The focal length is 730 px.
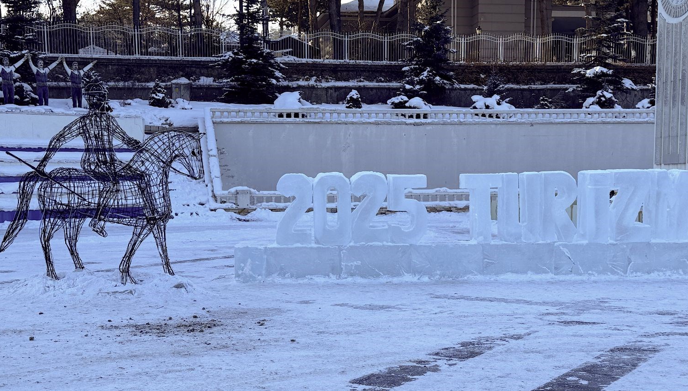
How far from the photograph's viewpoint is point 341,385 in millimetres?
5699

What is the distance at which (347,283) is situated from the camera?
34.2 ft

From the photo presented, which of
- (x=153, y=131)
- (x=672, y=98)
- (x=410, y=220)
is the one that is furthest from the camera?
(x=153, y=131)

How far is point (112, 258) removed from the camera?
1317cm

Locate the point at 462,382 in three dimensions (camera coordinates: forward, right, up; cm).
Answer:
(572, 93, -147)

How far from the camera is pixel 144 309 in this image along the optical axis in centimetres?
863

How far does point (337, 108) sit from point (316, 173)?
9.68ft

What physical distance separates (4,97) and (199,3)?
14.4 metres

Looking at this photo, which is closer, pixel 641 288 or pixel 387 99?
pixel 641 288

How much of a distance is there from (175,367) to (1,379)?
53.6 inches

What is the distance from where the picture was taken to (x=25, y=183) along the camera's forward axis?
29.7 ft

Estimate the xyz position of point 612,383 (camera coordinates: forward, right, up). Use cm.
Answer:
(571, 210, -147)

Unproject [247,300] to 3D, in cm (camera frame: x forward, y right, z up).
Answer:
(920, -122, -133)

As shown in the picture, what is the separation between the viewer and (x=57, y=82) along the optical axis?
109ft

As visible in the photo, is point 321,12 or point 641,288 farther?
point 321,12

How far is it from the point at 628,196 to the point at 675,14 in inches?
460

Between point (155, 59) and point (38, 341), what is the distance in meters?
29.1

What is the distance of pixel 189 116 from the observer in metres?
28.8

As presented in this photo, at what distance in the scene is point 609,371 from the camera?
19.8ft

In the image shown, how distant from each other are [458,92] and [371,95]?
14.0 feet

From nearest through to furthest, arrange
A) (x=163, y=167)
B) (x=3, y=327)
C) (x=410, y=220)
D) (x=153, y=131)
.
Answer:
(x=3, y=327)
(x=163, y=167)
(x=410, y=220)
(x=153, y=131)

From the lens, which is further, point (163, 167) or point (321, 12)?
point (321, 12)

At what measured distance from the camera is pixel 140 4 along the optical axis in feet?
192
